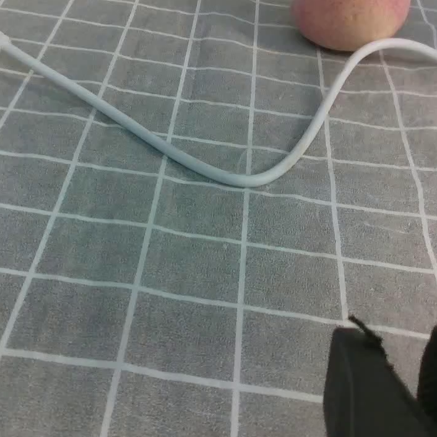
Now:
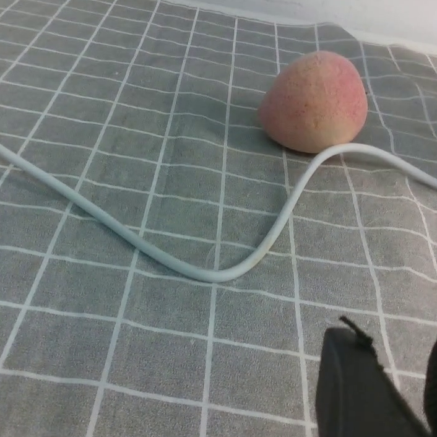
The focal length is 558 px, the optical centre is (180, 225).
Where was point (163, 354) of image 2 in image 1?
[195, 258]
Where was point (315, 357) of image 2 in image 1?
[353, 259]
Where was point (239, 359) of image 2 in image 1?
[274, 263]
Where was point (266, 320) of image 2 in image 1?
[301, 224]
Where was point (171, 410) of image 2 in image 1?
[205, 312]
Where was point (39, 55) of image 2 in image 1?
out of view
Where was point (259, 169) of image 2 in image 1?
[291, 71]
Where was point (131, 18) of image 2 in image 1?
out of view
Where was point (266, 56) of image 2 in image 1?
out of view
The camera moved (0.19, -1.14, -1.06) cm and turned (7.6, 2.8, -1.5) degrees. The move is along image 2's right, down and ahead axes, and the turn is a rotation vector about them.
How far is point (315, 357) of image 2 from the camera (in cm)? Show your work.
In image 1: (353, 259)
Lens distortion: small
Without the rotation = (353, 259) rotated by (-7.6, -2.8, 1.5) degrees = (324, 338)
Disparity in y = 338 - 357 = -19 px
Pixels from centre = 338 - 225 = 113 px
Depth = (focal length × move down - pixels from centre × move ahead) / disparity = (558 × (-1.14) - 113 × (-1.06)) / (-19) = (-636.12 - (-119.78)) / (-19) = -516.34 / (-19) = 27.2 cm
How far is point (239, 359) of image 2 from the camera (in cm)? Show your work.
In image 1: (274, 263)
Lens distortion: small
Without the rotation = (274, 263) rotated by (-7.6, -2.8, 1.5) degrees = (246, 340)
Disparity in y = 340 - 359 = -19 px
Pixels from centre = 340 - 225 = 115 px
Depth = (focal length × move down - pixels from centre × move ahead) / disparity = (558 × (-1.14) - 115 × (-1.06)) / (-19) = (-636.12 - (-121.9)) / (-19) = -514.22 / (-19) = 27.1 cm
